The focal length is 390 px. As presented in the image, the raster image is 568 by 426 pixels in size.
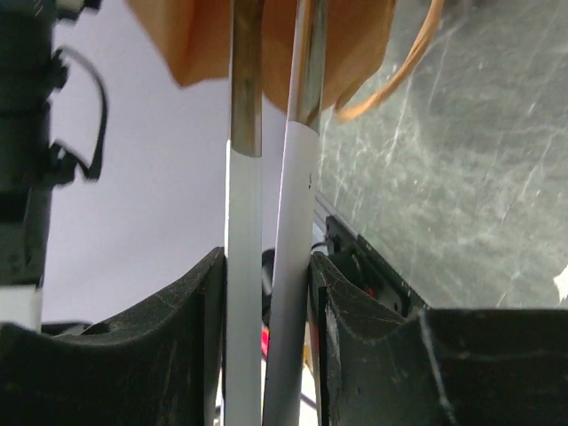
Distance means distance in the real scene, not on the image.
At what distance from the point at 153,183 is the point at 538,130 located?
22.58 inches

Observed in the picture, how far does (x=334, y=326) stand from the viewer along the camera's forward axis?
80mm

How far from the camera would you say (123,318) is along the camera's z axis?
3.32 inches

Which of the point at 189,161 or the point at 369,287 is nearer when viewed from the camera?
the point at 369,287

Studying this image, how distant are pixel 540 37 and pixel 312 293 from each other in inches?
7.61

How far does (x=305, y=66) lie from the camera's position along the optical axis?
12.8cm

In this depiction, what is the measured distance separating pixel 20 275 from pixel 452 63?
1.100 ft

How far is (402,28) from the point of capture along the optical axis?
313 millimetres

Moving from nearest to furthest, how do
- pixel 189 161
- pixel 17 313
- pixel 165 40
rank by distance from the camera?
pixel 165 40 → pixel 17 313 → pixel 189 161

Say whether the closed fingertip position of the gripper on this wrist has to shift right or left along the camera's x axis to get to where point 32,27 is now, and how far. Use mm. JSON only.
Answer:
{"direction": "left", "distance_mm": 117}

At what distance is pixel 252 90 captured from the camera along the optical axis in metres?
0.123

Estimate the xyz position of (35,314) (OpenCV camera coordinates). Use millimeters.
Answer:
(-202, 82, 310)

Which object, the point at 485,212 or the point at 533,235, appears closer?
the point at 533,235

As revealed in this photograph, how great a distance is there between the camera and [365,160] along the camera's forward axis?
16.92 inches

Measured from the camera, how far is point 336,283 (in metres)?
0.104

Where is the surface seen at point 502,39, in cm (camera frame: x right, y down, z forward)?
(13.0, -10.3, 22.6)

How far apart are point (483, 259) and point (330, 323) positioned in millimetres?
245

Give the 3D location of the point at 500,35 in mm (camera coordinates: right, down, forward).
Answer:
(129, -106, 227)

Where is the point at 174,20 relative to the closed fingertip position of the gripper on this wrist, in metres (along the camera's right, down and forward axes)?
(-0.058, -0.130, 0.072)

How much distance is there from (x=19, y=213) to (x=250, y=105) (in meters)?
0.196

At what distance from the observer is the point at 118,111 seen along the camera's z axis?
587mm

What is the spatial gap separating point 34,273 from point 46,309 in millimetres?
515

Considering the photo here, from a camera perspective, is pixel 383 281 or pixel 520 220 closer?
pixel 520 220

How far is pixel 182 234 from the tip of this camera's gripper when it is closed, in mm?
600

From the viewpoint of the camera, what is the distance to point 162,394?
7.0 centimetres

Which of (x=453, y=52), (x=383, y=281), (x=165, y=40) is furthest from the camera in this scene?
(x=383, y=281)

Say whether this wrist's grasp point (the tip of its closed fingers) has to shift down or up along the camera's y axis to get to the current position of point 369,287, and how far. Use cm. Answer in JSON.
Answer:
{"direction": "down", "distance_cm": 7.2}
